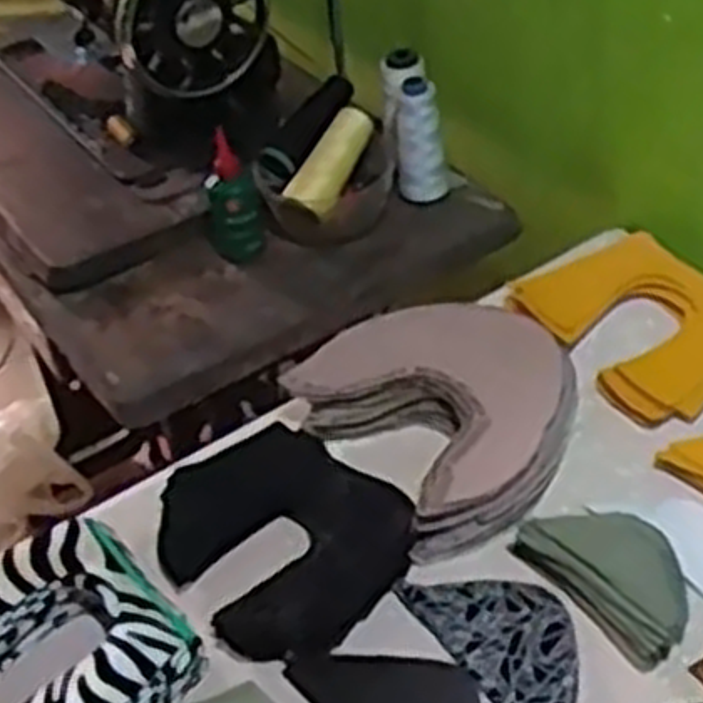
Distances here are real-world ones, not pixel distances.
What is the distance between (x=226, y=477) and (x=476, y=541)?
0.173 meters

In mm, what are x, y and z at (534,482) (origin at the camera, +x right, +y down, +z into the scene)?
(119, 85, 805)

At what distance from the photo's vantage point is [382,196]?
3.487ft

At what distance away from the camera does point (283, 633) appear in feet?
2.426

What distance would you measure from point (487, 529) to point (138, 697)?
0.236 metres

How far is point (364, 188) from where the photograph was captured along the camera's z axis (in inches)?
41.47

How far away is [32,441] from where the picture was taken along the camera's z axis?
1.738 metres

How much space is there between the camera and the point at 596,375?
884 mm

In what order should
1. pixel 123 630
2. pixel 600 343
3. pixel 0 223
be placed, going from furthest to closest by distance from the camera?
1. pixel 0 223
2. pixel 600 343
3. pixel 123 630

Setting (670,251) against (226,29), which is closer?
(670,251)

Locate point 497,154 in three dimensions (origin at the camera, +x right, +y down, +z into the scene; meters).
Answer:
(0.136, -0.182, 1.124)

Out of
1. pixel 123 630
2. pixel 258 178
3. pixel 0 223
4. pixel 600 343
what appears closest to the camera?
pixel 123 630

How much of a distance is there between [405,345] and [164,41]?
0.365m

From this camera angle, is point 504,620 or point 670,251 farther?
point 670,251

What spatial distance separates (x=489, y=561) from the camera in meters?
0.792

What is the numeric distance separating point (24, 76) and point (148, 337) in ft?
1.498

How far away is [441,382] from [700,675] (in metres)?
0.263

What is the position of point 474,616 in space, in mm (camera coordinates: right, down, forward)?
(74, 157, 746)

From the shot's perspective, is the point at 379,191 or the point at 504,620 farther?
the point at 379,191

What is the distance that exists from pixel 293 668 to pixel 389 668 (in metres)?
0.056

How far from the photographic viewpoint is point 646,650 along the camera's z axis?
701 millimetres

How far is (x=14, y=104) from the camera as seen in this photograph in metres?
1.292

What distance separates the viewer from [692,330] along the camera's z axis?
0.896m
